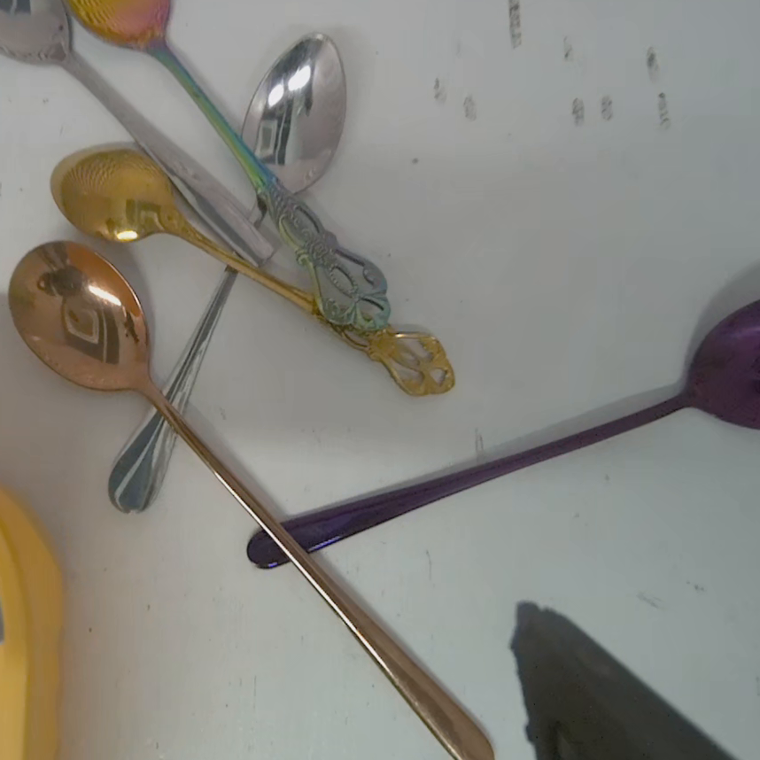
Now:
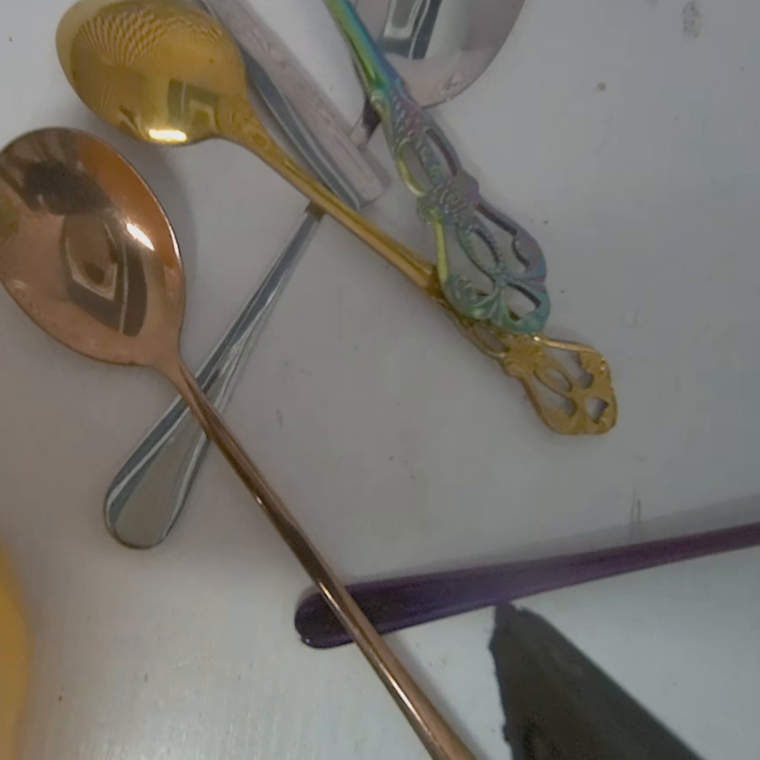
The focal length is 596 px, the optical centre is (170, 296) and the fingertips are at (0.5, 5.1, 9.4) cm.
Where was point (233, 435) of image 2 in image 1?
[191, 429]
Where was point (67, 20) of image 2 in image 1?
[57, 171]
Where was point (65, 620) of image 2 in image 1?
[88, 571]
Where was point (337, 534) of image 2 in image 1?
[271, 486]
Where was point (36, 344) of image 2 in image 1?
[53, 384]
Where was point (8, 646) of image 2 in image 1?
[50, 588]
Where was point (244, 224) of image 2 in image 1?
[184, 286]
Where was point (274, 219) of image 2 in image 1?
[204, 279]
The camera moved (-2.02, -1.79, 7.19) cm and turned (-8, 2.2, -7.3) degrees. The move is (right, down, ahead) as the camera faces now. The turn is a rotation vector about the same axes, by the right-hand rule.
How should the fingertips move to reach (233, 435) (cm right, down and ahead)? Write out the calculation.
Same point in image 1: (191, 429)
Lens distortion: small
Without the rotation = (191, 429) rotated by (8, -2.2, 7.3) degrees = (156, 344)
Shift in y = 344 − 435 = -91 px
Pixels from centre = 344 − 296 = 48 px
Depth = (focal length × move down − pixels from centre × move ahead) / shift = (596 × (-1.79) − 48 × 7.19) / (-91) = (-1066.84 − 345.12) / (-91) = -1411.96 / (-91) = 15.5 cm
Right of the camera ≈ 1.6 cm
Down from the camera ≈ 3.4 cm
From the fingertips = (right, down, depth) − fingertips = (1.6, 3.4, 15.5) − (0.5, 5.1, 9.4) = (1.1, -1.7, 6.1) cm
Between the fingers? no
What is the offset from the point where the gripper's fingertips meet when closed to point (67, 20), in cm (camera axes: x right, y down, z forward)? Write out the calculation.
Same point in image 1: (57, 171)
Lens distortion: small, but non-square pixels can throw off triangulation
Depth ≈ 15.0 cm
Right of the camera ≈ -2.6 cm
Down from the camera ≈ -6.5 cm
From the fingertips = (right, down, depth) − fingertips = (-2.6, -6.5, 15.0) − (0.5, 5.1, 9.4) = (-3.1, -11.6, 5.6) cm
Between the fingers? no
